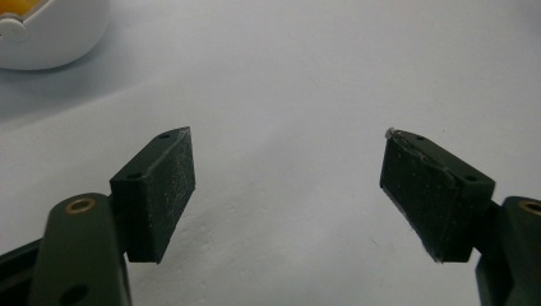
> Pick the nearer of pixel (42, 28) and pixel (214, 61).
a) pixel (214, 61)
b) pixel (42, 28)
b)
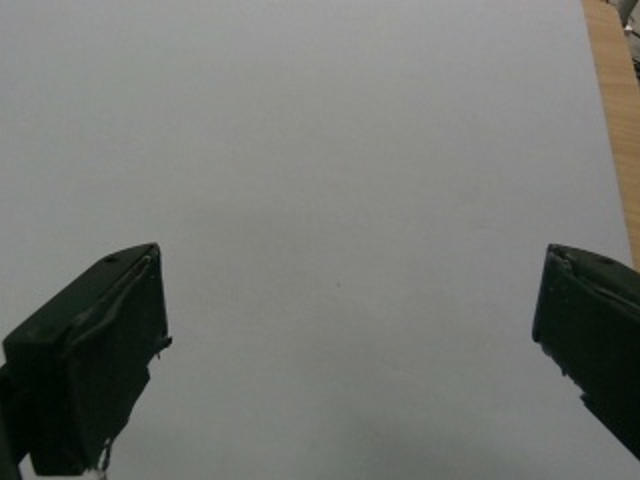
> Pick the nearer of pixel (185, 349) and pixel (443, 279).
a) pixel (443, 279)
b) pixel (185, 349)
b)
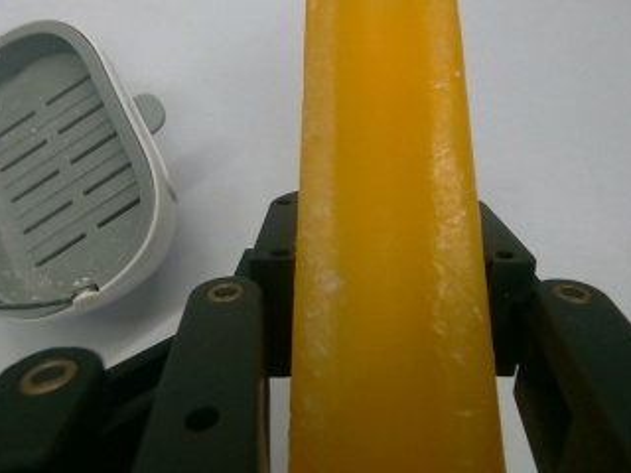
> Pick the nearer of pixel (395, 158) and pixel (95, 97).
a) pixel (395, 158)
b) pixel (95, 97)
a)
